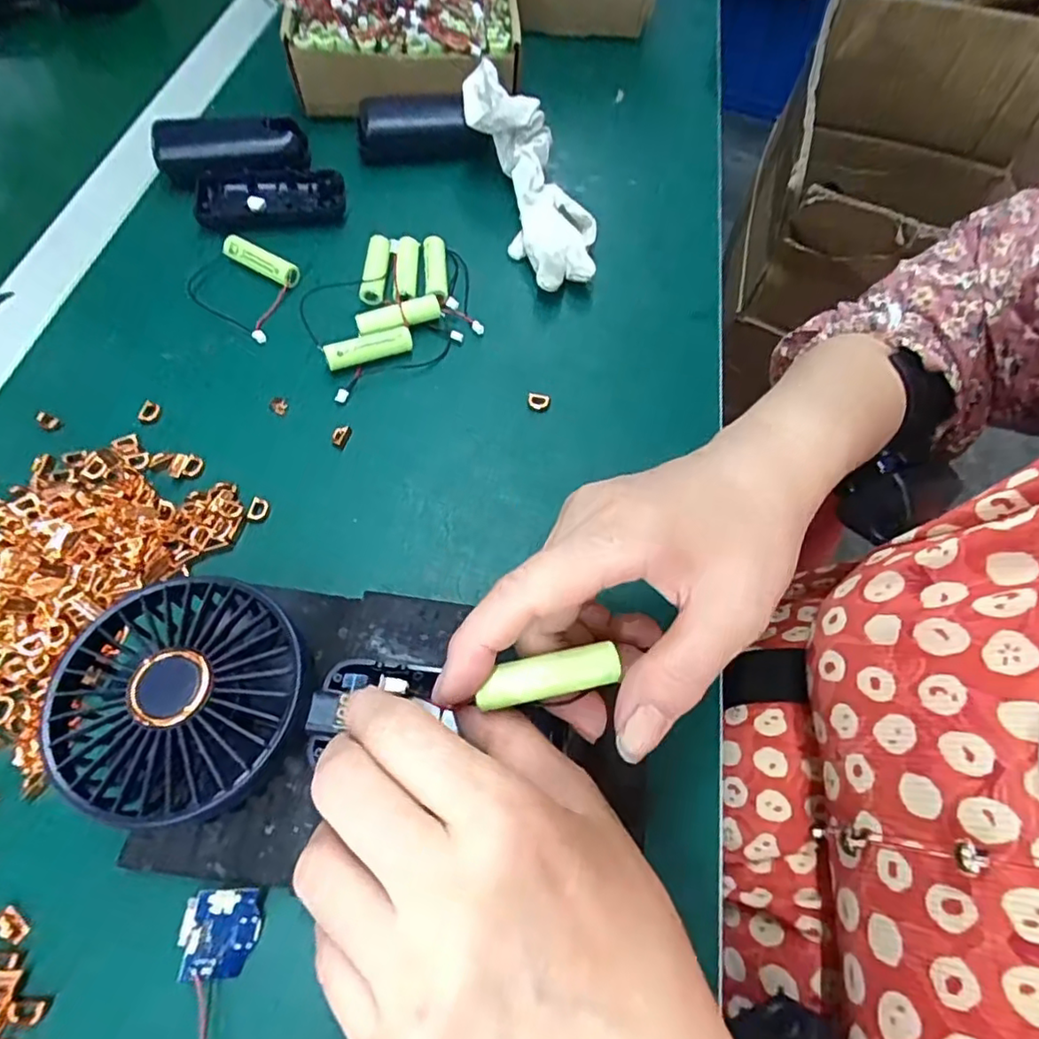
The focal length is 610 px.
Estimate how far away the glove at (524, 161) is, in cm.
40.5
